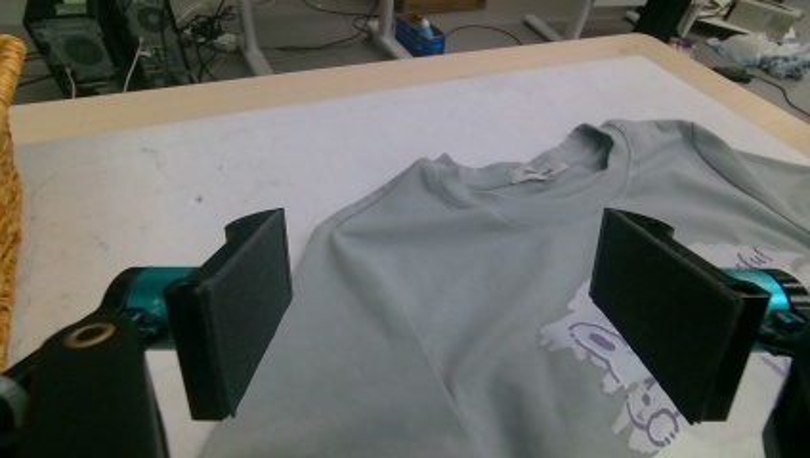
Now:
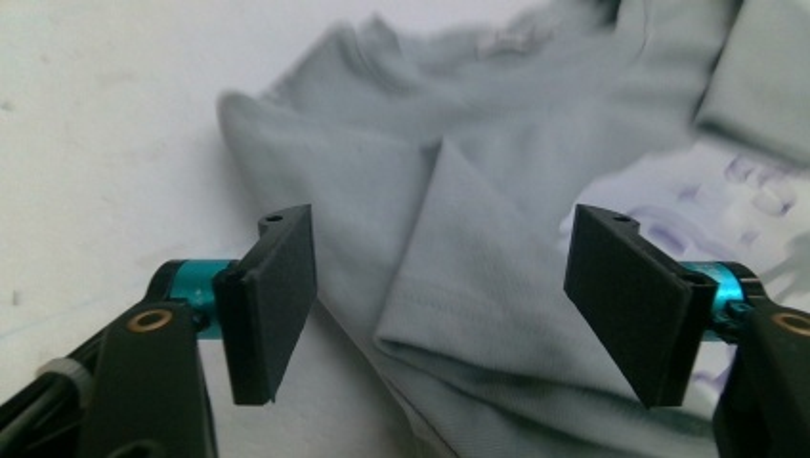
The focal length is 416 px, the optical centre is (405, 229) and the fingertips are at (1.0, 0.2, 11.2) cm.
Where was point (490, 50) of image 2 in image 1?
[520, 179]
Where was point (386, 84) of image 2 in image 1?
[450, 199]
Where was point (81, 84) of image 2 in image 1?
[245, 186]
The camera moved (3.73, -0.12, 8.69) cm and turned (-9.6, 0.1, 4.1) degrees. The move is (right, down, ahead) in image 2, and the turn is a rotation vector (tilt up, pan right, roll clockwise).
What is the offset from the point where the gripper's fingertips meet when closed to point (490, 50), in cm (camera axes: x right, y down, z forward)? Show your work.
Match in image 1: (520, 179)
Lens distortion: small
With the camera's turn undone = (520, 179) rotated by (9.6, -0.1, -4.1) degrees = (517, 98)
Disparity in y = 98 - 50 = 48 px
Pixels from centre = 98 - 229 = -131 px
Depth = (focal length * move down - pixels from centre * move ahead) / disparity = (416 * (-0.12) - (-131) * 8.69) / 48 = (-49.92 - (-1138.39)) / 48 = 1088.47 / 48 = 22.7 cm
Right of the camera = (x - centre x) * depth / focal length = (490 - 405) * 22.7 / 416 = 4.6 cm
Down from the camera = (y - centre y) * depth / focal length = (50 - 229) * 22.7 / 416 = -9.8 cm
From the fingertips = (right, down, depth) - fingertips = (4.6, -9.8, 22.7) - (1.0, 0.2, 11.2) = (3.6, -10.0, 11.5) cm
If I closed now, would that point be between the fingertips? no
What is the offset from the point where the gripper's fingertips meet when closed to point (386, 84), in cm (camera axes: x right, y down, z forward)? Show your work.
Match in image 1: (450, 199)
Lens distortion: small
With the camera's turn undone = (450, 199) rotated by (9.6, -0.1, -4.1) degrees = (446, 124)
Disparity in x = 446 - 386 = 60 px
Pixels from centre = 446 - 405 = 41 px
Depth = (focal length * move right - pixels from centre * move ahead) / disparity = (416 * 3.73 - 41 * 8.69) / 60 = (1551.68 - 356.29) / 60 = 1195.39 / 60 = 19.9 cm
Right of the camera = (x - centre x) * depth / focal length = (386 - 405) * 19.9 / 416 = -0.9 cm
Down from the camera = (y - centre y) * depth / focal length = (84 - 229) * 19.9 / 416 = -6.9 cm
From the fingertips = (right, down, depth) - fingertips = (-0.9, -6.9, 19.9) - (1.0, 0.2, 11.2) = (-1.9, -7.1, 8.7) cm
If I closed now, would that point be between the fingertips? no
